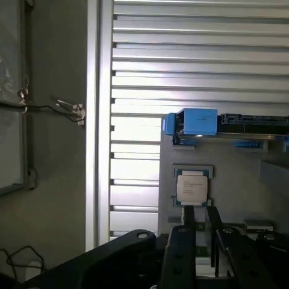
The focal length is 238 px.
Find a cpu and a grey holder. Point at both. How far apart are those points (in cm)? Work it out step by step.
Cpu: pixel (192, 187), depth ≈ 32.9 cm
Grey holder: pixel (234, 175), depth ≈ 34.0 cm
Difference in the image plane ≈ 6.3 cm
Depth difference = 34.0 - 32.9 = 1.1 cm
Straight-line distance = sqrt(difference in the image plane^2 + depth difference^2) = sqrt(6.3^2 + 1.1^2) = 6.4 cm
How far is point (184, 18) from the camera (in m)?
0.337
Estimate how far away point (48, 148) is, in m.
1.189
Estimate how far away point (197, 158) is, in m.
0.340
